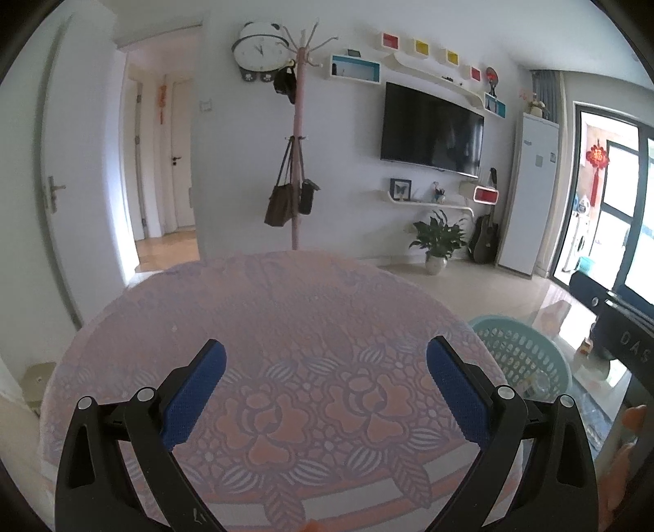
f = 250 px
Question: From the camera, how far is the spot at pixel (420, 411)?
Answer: 19.1 cm.

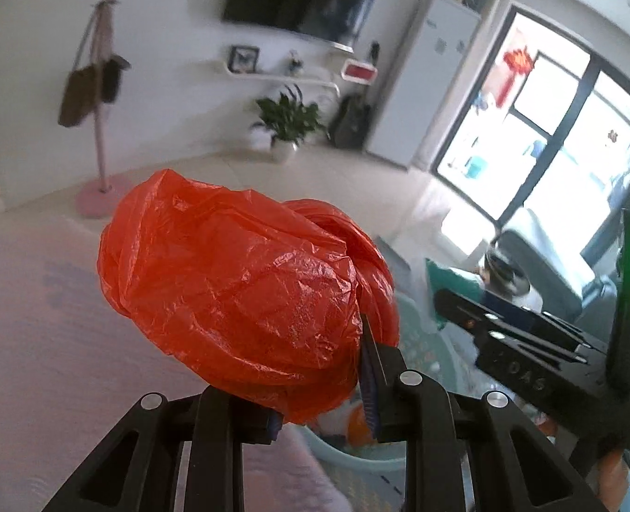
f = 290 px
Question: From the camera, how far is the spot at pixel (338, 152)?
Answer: 228.9 cm.

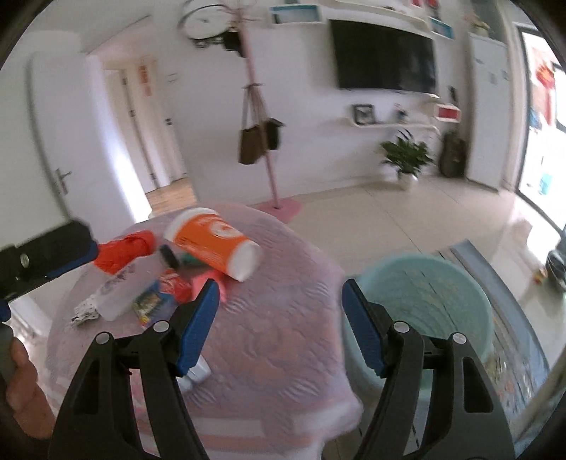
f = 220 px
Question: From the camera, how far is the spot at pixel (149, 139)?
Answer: 244.8 cm.

